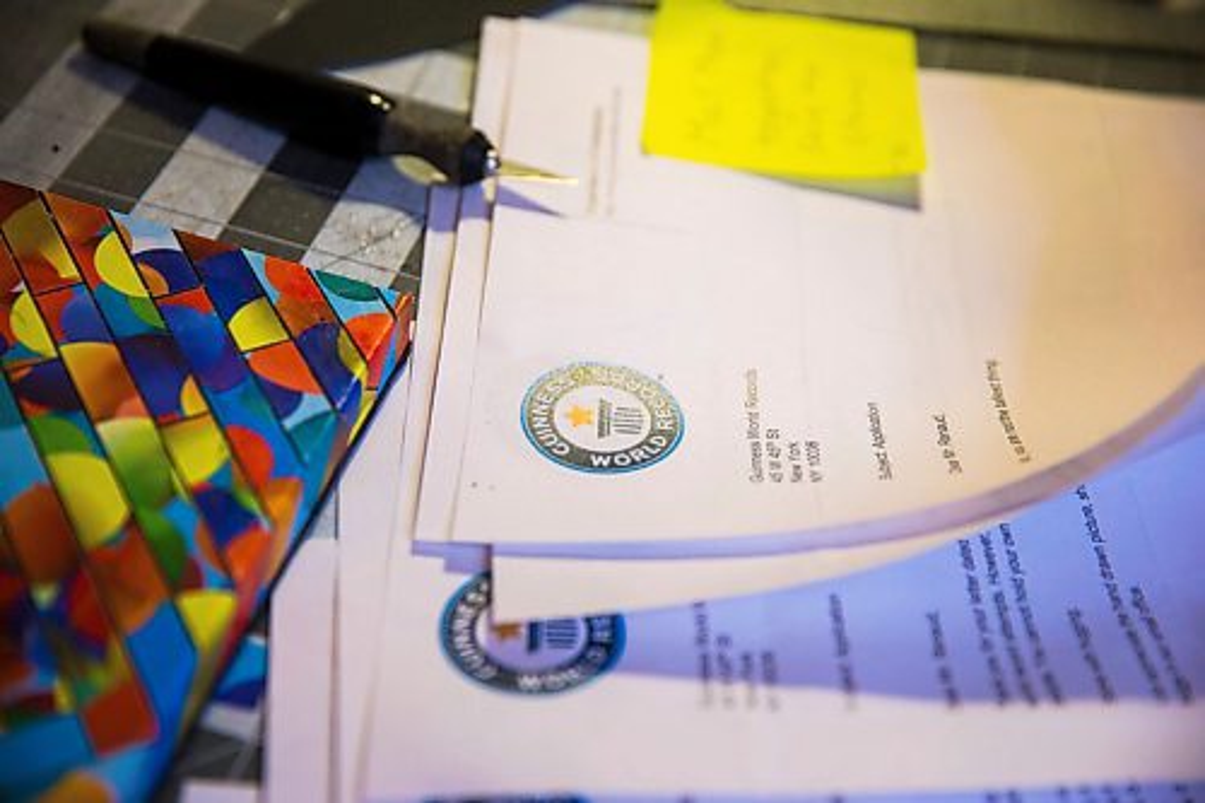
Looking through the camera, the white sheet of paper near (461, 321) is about 58.6 cm away.
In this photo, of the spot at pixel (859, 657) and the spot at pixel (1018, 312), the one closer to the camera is the spot at pixel (859, 657).
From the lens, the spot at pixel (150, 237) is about 56.7 cm away.
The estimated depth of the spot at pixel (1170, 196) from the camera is 65.1 cm.
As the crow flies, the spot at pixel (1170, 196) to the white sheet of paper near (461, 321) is 24.2 cm.
